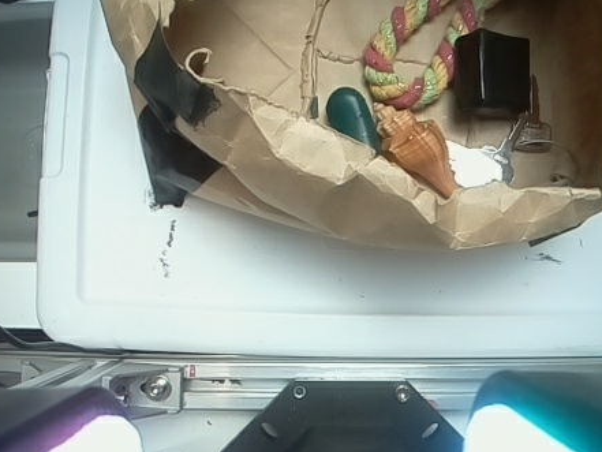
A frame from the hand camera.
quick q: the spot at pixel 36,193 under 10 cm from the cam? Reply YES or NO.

NO.

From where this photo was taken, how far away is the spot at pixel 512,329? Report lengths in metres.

0.28 m.

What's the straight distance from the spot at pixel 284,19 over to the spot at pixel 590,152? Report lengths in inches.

8 in.

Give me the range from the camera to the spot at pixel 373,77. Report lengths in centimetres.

29 cm.

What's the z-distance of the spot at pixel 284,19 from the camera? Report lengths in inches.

12 in.

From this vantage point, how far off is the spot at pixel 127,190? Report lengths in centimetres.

28 cm.

